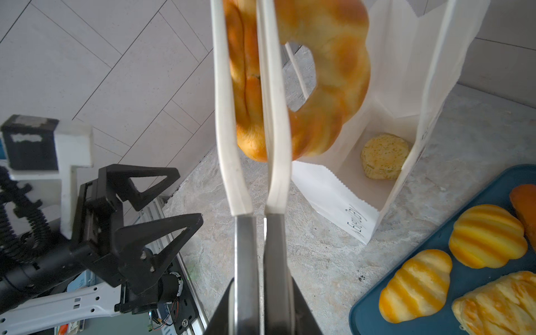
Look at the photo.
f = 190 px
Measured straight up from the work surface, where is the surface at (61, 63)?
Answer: Around 14.3 inches
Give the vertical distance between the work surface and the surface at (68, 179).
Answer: Around 14.6 inches
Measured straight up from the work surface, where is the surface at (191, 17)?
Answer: Around 9.7 inches
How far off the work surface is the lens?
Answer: Around 16.9 inches
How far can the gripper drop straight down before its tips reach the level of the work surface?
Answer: Around 13.1 inches
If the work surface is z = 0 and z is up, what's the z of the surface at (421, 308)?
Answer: Around 1.4 inches
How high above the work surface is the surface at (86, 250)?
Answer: Around 13.7 inches
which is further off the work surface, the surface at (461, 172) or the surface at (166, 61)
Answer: The surface at (166, 61)
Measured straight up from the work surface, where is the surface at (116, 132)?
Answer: Around 8.5 inches
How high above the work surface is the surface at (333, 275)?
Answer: Around 0.0 inches
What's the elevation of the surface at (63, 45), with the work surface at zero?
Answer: Around 14.8 inches
